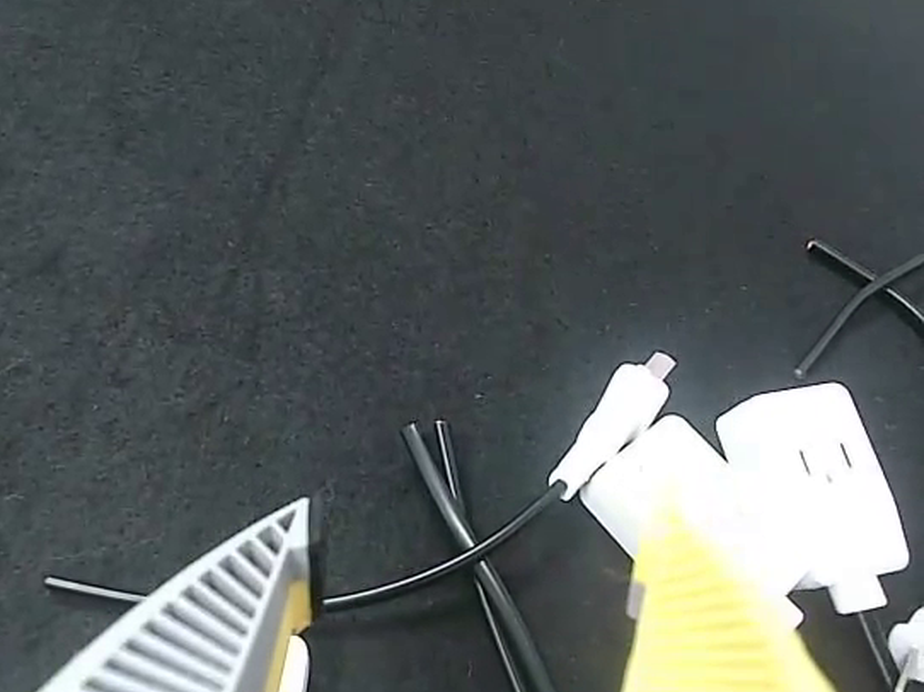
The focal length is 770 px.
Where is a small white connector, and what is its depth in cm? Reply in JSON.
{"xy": [635, 397], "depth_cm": 19.9}
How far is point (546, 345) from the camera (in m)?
0.229
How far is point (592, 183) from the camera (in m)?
0.264
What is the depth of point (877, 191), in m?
0.278
